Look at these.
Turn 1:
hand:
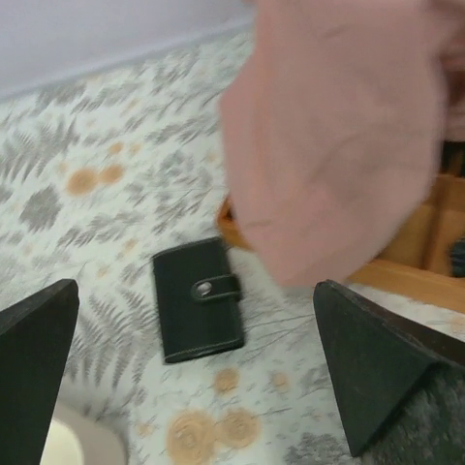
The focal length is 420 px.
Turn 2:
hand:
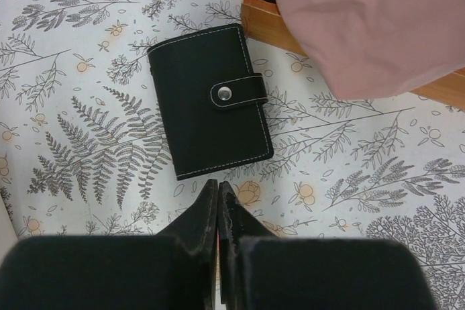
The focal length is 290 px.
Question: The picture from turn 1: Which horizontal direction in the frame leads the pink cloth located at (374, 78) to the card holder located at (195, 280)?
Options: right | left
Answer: left

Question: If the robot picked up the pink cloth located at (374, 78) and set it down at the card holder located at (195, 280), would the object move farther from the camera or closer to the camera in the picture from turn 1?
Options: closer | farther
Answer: farther

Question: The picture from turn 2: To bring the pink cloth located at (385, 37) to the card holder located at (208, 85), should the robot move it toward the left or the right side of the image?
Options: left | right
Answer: left

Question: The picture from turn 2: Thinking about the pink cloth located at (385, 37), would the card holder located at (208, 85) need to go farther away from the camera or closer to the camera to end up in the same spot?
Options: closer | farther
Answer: closer

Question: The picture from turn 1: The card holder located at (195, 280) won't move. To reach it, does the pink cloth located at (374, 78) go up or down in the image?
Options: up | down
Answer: down

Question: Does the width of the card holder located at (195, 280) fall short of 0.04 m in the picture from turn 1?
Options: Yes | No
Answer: No

